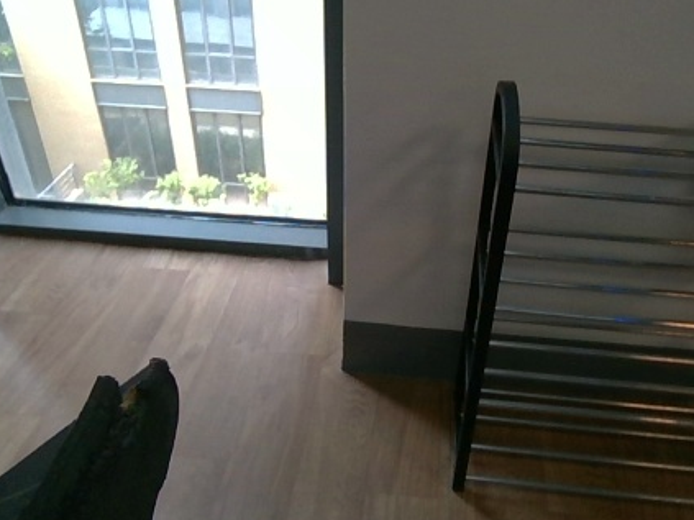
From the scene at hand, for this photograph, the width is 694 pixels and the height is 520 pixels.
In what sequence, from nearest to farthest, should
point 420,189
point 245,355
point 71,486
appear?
1. point 71,486
2. point 420,189
3. point 245,355

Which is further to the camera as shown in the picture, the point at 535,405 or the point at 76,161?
the point at 76,161

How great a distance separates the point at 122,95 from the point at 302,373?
2.231 feet

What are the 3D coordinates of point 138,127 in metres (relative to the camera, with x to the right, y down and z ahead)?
(-0.422, -0.270, 1.344)

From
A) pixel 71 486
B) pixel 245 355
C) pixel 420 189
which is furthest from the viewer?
pixel 245 355

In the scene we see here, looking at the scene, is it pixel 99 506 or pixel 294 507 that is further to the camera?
pixel 294 507

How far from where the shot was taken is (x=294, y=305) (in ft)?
3.975

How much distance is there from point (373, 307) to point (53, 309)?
65.5 centimetres

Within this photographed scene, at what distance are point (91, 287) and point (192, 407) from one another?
42.1 cm

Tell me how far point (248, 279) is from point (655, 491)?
2.602 feet

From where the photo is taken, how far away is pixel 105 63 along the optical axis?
128.2 centimetres

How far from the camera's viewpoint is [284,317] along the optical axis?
46.62 inches

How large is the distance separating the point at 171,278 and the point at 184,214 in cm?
17.4

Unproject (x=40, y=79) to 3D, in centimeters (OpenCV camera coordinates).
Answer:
(-61.5, -36.3, 133.1)

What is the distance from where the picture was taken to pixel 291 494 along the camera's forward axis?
2.859ft

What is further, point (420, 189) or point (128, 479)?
point (420, 189)

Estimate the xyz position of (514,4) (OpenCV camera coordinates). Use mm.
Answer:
(175, -268, 669)

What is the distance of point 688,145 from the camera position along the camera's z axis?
704 millimetres

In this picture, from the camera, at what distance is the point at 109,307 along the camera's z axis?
123.4 centimetres

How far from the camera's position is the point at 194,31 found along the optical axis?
3.962ft

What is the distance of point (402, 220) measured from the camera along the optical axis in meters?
0.854

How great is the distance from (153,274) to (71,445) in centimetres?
129.3

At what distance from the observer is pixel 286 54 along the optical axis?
1.192 metres
